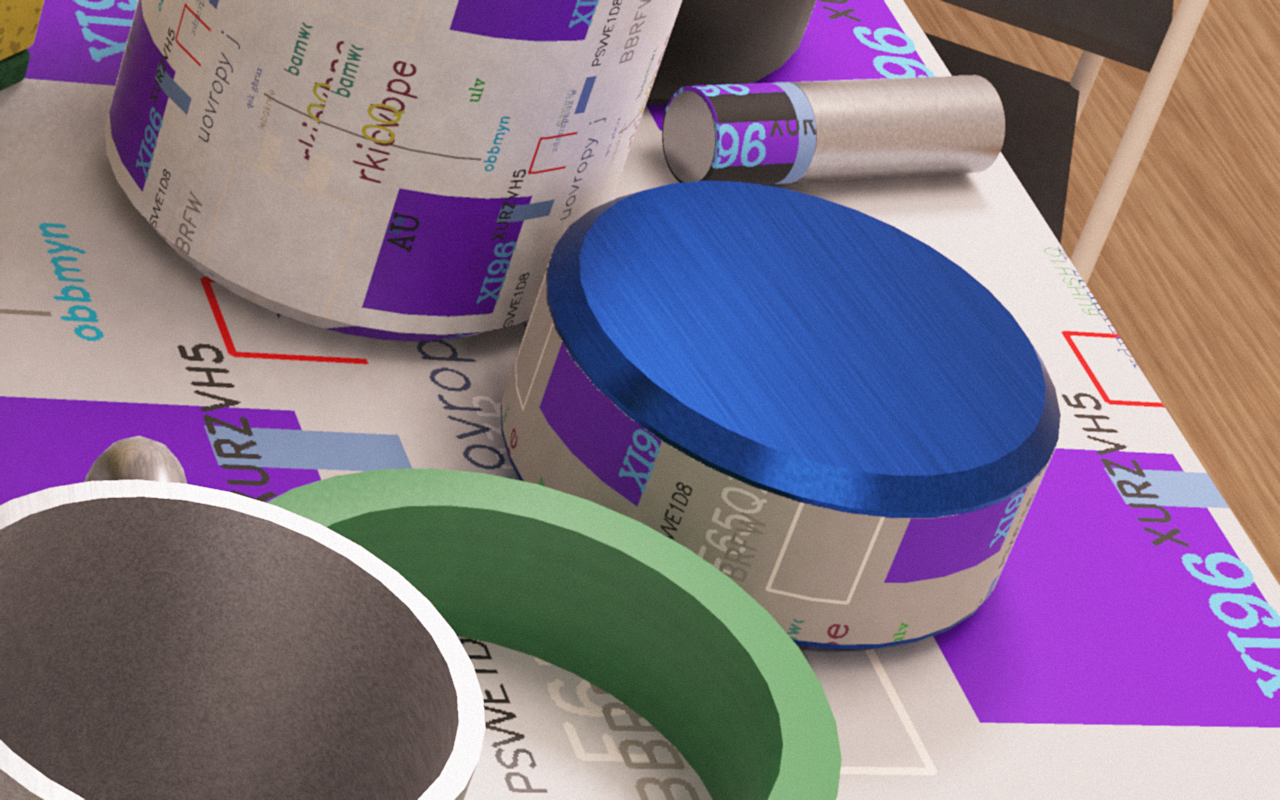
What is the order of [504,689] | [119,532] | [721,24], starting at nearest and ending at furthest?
[119,532]
[504,689]
[721,24]

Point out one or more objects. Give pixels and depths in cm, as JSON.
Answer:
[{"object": "can", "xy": [787, 404], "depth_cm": 62.8}]

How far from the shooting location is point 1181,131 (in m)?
2.709

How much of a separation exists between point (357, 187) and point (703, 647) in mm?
100

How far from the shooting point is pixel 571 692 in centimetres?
61.4

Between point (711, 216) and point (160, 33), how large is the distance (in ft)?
0.305

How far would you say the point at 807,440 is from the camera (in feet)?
2.041

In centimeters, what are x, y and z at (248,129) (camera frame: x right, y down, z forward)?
(-6.2, -4.3, 65.0)

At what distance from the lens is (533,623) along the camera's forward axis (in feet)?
2.016

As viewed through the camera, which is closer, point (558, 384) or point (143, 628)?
point (143, 628)

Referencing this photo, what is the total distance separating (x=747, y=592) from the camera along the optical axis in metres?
0.627

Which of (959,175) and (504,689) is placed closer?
(504,689)

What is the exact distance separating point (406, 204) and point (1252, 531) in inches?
68.32

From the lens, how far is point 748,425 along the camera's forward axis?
621mm

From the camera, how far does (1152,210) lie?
8.565ft

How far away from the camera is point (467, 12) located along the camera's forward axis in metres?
0.632

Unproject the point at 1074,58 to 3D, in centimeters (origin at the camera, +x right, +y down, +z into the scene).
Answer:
(28.9, -22.7, 274.8)

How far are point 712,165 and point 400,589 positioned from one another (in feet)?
0.833
